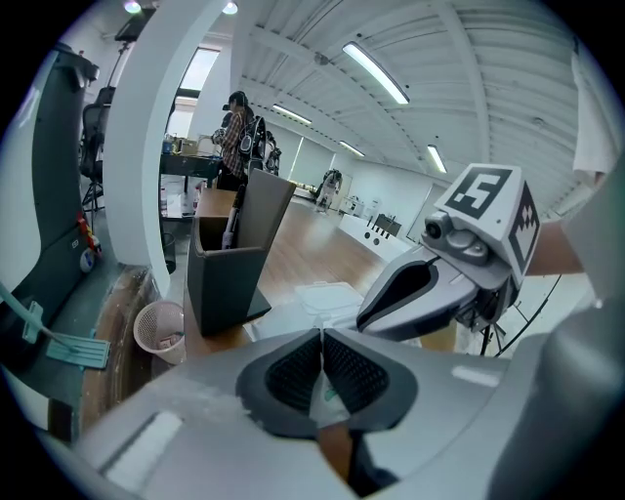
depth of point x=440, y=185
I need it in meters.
3.34 metres
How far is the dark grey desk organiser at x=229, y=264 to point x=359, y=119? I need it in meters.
4.30 metres
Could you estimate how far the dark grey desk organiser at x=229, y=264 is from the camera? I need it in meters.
0.11 metres
